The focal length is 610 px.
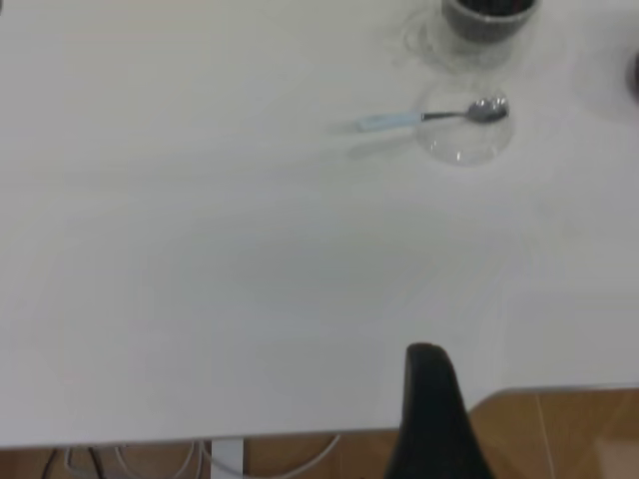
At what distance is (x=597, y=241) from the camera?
501 mm

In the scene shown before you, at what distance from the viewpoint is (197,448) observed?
1.160m

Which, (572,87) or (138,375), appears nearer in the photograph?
(138,375)

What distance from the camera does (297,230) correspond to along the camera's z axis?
0.510 meters

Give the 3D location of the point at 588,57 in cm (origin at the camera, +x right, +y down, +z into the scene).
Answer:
(24.4, -17.7, 57.6)

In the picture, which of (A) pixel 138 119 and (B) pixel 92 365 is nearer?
(B) pixel 92 365

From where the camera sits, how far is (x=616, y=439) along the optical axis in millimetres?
1175

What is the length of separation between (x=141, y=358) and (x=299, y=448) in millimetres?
746

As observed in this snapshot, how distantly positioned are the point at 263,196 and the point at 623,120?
0.326 meters

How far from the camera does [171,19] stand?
0.601 metres

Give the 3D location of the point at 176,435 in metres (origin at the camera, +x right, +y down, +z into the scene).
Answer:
(-0.109, 0.138, 0.448)

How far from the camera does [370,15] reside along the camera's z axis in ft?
1.969

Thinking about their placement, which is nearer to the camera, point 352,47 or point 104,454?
point 352,47

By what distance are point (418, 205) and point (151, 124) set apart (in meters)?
0.250

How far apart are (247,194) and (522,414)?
2.910 feet

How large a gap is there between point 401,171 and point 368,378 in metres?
0.183

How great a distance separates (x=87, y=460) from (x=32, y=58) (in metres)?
0.832

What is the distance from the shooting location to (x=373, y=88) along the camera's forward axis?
565 mm

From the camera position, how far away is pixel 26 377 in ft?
1.526

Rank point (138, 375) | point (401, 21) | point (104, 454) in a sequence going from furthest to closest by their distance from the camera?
1. point (104, 454)
2. point (401, 21)
3. point (138, 375)

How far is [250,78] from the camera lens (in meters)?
0.572

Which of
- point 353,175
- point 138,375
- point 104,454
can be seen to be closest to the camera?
point 138,375

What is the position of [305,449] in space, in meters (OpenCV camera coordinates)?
(-0.040, 0.380, 1.149)
